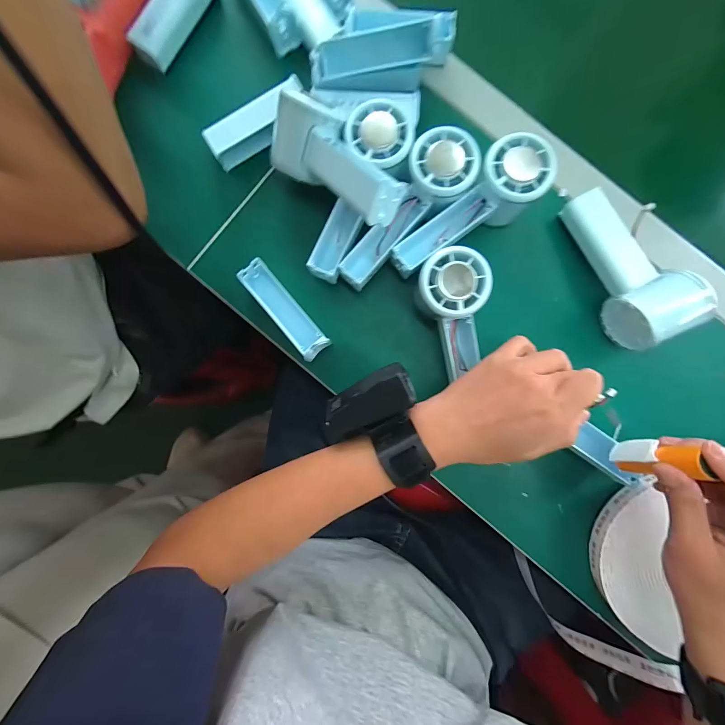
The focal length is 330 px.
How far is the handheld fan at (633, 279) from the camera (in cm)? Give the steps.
Opposite edges: (593, 188), (665, 341)
Actual span ≈ 15.4 cm
Span in the image = √((665 - 593)² + (341 - 188)²) = 169 px
Distance = focal length × actual span / span in the image = 330 × 15.4 / 169 = 30.1 cm
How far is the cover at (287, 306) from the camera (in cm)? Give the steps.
Opposite edges: (246, 266), (319, 352)
Actual span ≈ 10.7 cm
Span in the image = √((319 - 246)² + (352 - 266)²) = 113 px
Distance = focal length × actual span / span in the image = 330 × 10.7 / 113 = 31.2 cm
